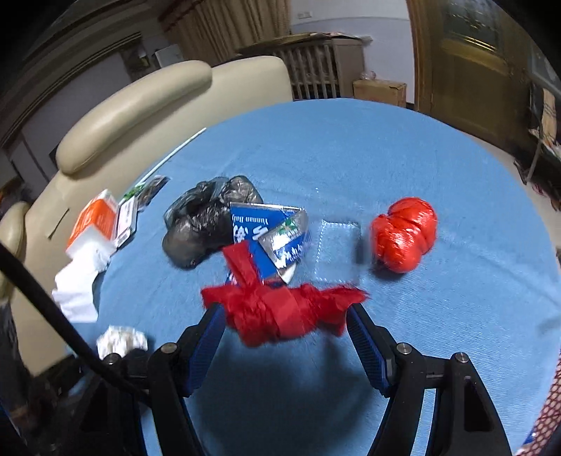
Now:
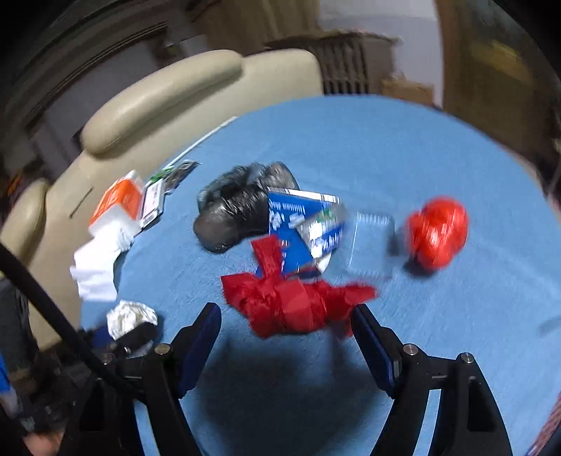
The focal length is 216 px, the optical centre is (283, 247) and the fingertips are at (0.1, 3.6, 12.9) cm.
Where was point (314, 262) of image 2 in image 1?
[278, 274]
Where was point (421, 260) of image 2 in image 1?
[388, 263]
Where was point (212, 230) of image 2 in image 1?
[180, 248]
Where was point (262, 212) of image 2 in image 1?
[226, 227]
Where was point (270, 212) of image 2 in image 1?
[233, 226]
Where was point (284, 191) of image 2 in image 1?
[246, 205]
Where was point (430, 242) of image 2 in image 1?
[395, 245]
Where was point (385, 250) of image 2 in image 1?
[352, 256]
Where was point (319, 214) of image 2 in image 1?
[281, 225]
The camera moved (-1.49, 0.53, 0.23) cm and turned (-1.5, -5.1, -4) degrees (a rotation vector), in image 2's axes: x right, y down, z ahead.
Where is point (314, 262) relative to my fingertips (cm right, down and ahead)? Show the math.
In image 1: (278, 274)
Lens distortion: small
With the camera's turn undone = (278, 274) rotated by (1.5, 5.1, 4) degrees = (296, 269)
Parallax in x = 296 - 314 = -18 px
Pixels from centre = 296 - 283 = 13 px
Depth = (focal length * move right - pixels from centre * move ahead) / parallax = (216 * (-1.49) - 13 * 0.23) / (-18) = (-321.84 - 2.99) / (-18) = -324.83 / (-18) = 18.0 cm
Right of the camera = (x - centre x) * depth / focal length = (314 - 283) * 18.0 / 216 = 2.6 cm
Down from the camera = (y - centre y) * depth / focal length = (262 - 247) * 18.0 / 216 = 1.2 cm
Offset = (right, down, depth) - fingertips = (2.6, 1.2, 18.0) - (0.1, 3.6, 12.9) = (2.5, -2.4, 5.1) cm
Would the fingertips close on that exact spot? no
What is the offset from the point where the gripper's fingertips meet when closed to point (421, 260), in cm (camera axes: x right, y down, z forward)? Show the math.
In image 1: (388, 263)
Lens distortion: too large to triangulate
Estimated depth ≈ 14.3 cm
Right of the camera ≈ 10.7 cm
Down from the camera ≈ 1.0 cm
Offset = (right, down, depth) - fingertips = (10.7, 1.0, 14.3) - (0.1, 3.6, 12.9) = (10.6, -2.6, 1.4) cm
Would the fingertips close on that exact spot? no
